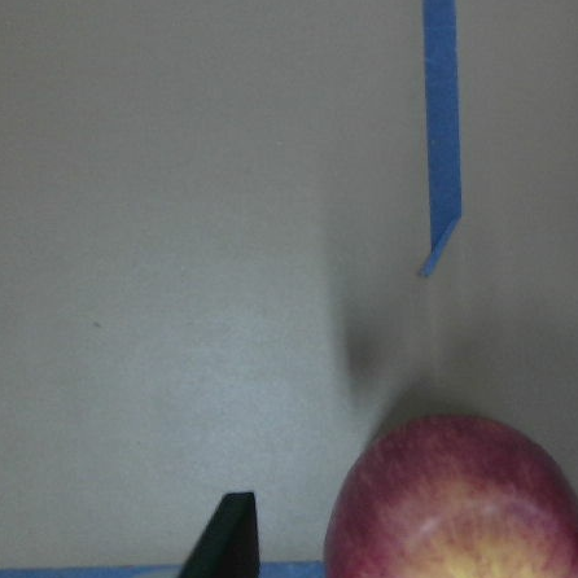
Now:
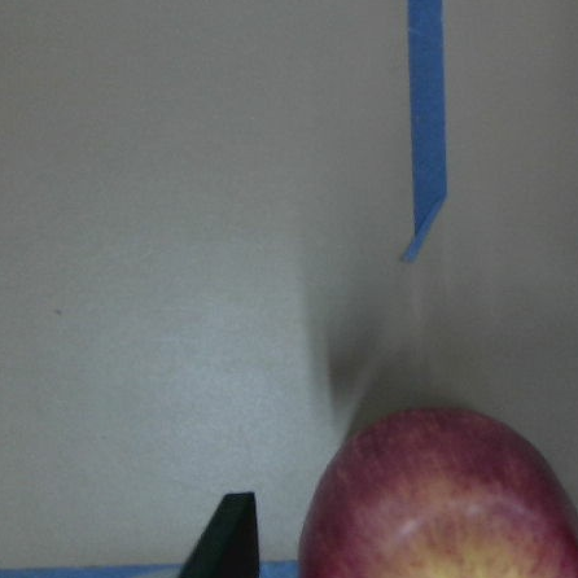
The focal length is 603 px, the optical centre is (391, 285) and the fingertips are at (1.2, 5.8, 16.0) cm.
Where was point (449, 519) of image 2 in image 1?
[467, 517]
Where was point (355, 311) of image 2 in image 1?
[376, 324]
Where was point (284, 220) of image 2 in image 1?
[308, 238]
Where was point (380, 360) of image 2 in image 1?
[399, 370]
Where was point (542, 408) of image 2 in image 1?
[553, 415]
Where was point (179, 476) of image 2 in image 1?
[209, 479]
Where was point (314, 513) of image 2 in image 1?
[339, 514]
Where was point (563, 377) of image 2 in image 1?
[573, 385]
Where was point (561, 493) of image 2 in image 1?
[572, 496]
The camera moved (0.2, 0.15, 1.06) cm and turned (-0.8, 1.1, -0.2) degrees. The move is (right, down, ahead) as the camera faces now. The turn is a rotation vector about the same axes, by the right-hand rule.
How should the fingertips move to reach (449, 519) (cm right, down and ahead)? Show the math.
In image 1: (467, 517)
Lens distortion: small
With the camera's turn undone = (467, 517) rotated by (0.8, -1.1, 0.2) degrees = (454, 507)
Parallax in y = 507 - 519 = -12 px
Pixels from centre = 507 - 285 = 222 px
Depth = (focal length × move down - pixels from centre × move ahead) / parallax = (603 × 0.15 - 222 × 1.06) / (-12) = (90.45 - 235.32) / (-12) = -144.87 / (-12) = 12.1 cm
Right of the camera = (x - centre x) × depth / focal length = (449 - 391) × 12.1 / 603 = 1.2 cm
Down from the camera = (y - centre y) × depth / focal length = (519 - 285) × 12.1 / 603 = 4.7 cm
Offset = (right, down, depth) - fingertips = (1.2, 4.7, 12.1) - (1.2, 5.8, 16.0) = (0.0, -1.1, -3.9) cm
Would closing now pinch that exact spot? maybe
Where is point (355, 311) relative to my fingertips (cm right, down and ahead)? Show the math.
In image 1: (376, 324)
Lens distortion: small
With the camera's turn undone = (376, 324) rotated by (0.8, -1.1, 0.2) degrees = (364, 316)
Parallax in x = 364 - 355 = 9 px, too small to triangulate
Depth ≈ 18.2 cm
Right of the camera = (x - centre x) × depth / focal length = (355 - 391) × 18.2 / 603 = -1.1 cm
Down from the camera = (y - centre y) × depth / focal length = (311 - 285) × 18.2 / 603 = 0.8 cm
Offset = (right, down, depth) - fingertips = (-1.1, 0.8, 18.2) - (1.2, 5.8, 16.0) = (-2.3, -5.0, 2.2) cm
Would closing now pinch that exact spot? no
